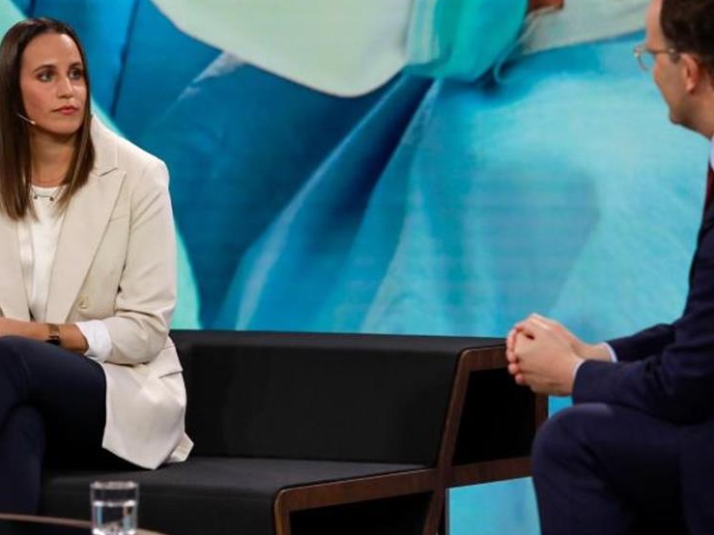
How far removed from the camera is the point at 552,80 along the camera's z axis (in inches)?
352

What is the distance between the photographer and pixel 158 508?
734cm

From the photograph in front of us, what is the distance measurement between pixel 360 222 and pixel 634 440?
3370 mm

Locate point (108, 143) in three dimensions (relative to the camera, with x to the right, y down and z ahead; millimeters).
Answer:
(-570, -285, 8344)

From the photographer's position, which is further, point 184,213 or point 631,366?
point 184,213

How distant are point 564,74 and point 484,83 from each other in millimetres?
235

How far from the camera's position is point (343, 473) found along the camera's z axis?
7572 millimetres

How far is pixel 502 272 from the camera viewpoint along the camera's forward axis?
9067mm

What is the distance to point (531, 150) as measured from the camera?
29.5ft

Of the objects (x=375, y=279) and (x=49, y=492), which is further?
(x=375, y=279)

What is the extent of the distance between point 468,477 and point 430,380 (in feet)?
0.75

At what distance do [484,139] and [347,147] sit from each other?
42 centimetres

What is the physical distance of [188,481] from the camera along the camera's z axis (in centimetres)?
741

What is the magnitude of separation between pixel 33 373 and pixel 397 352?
0.93 metres

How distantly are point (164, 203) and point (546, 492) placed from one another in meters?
2.35

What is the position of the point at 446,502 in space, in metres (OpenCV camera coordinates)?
(0.20, 0.53, 8.17)

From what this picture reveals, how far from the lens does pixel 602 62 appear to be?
29.0 ft

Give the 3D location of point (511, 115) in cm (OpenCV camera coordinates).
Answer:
(38, -38, 899)

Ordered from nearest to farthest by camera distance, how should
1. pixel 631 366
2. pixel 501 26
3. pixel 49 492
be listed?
pixel 631 366 → pixel 49 492 → pixel 501 26

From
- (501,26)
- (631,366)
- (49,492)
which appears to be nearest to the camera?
(631,366)

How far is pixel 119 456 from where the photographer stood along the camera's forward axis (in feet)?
25.6

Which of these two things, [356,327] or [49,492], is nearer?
[49,492]

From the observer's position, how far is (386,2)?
926 centimetres
